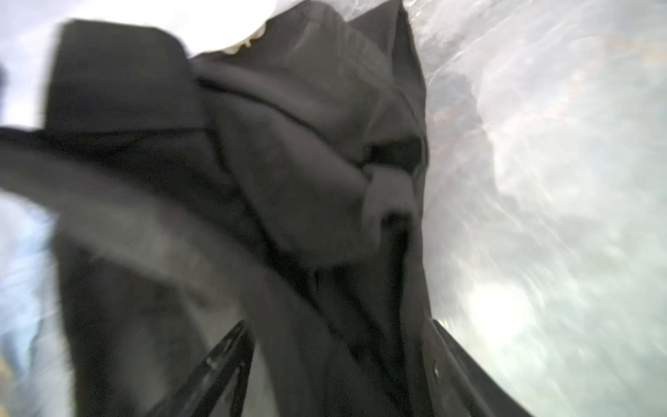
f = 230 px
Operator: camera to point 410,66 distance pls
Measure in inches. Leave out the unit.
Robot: 5.3
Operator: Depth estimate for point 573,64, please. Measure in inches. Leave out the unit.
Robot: 4.6
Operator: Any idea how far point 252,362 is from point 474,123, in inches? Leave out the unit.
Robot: 6.1
